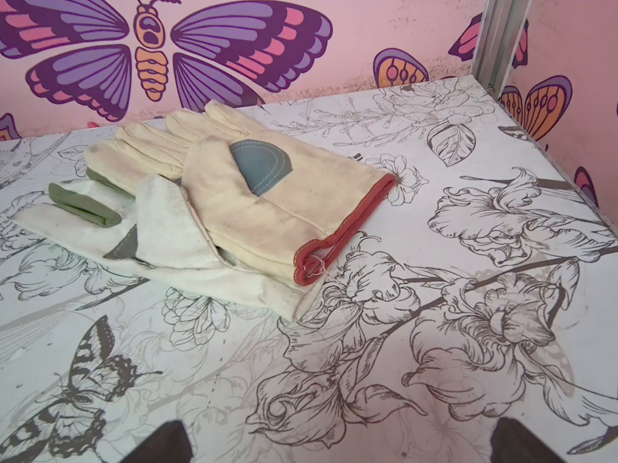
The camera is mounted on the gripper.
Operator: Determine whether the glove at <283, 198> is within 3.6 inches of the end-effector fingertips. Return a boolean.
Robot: False
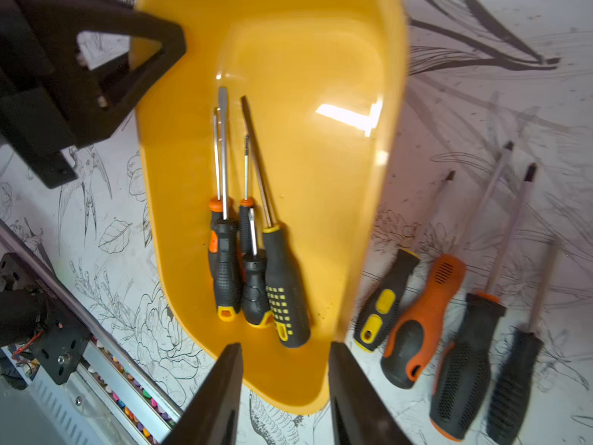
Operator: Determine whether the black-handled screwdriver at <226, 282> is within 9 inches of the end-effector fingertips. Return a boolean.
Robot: True
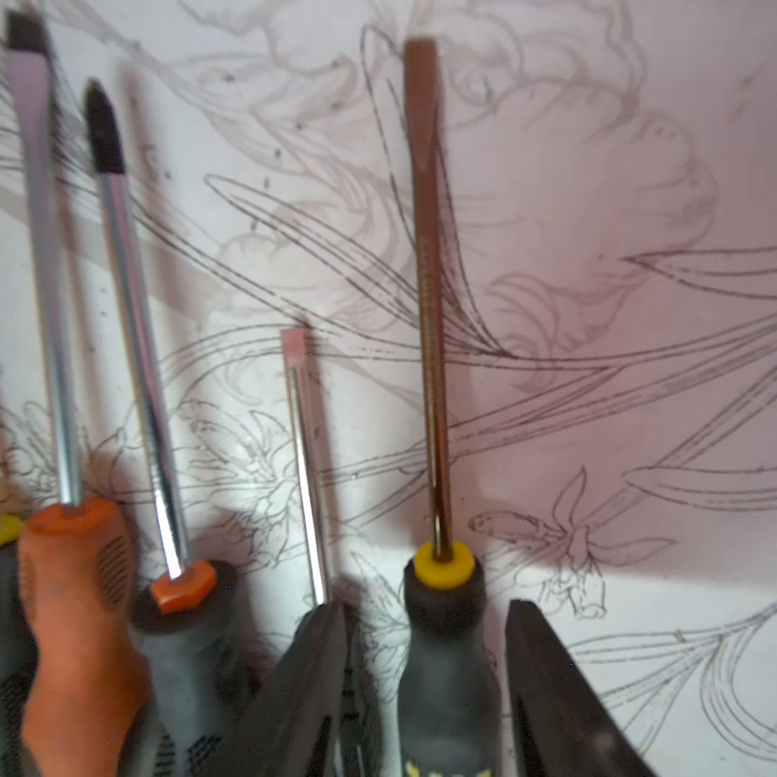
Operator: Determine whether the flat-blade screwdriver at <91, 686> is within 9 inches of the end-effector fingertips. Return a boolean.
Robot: True
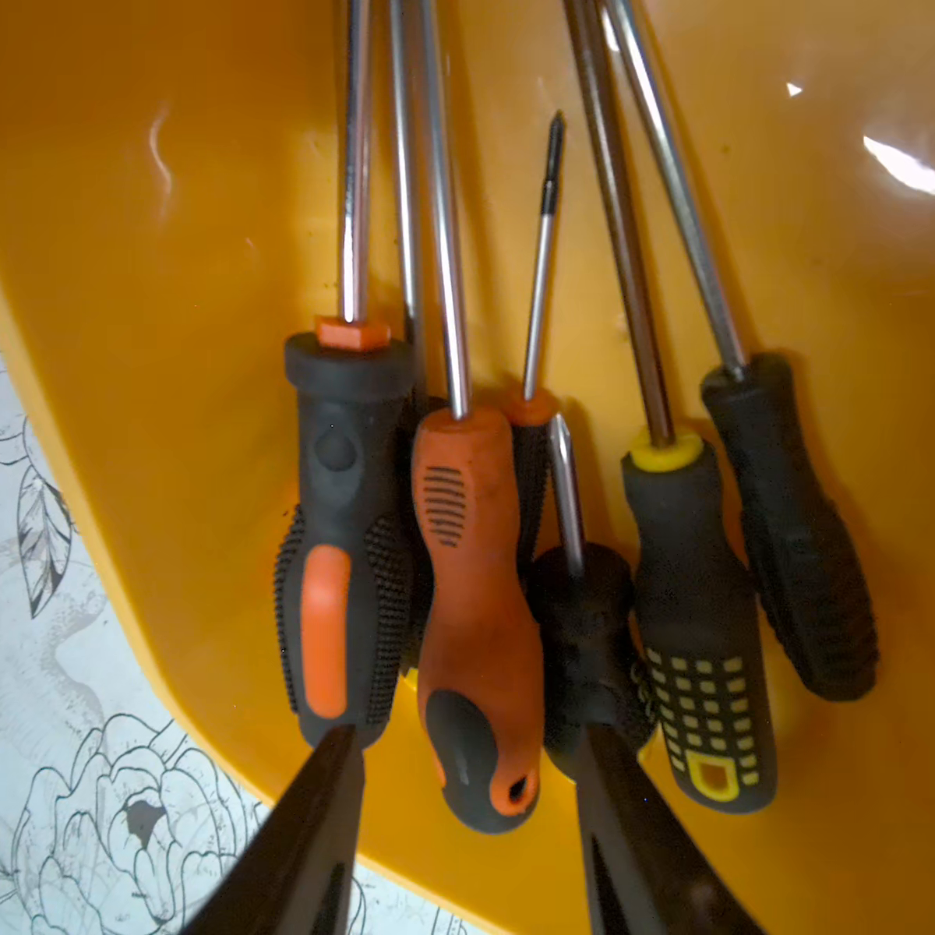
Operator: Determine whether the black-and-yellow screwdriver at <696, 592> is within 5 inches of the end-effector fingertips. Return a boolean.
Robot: True
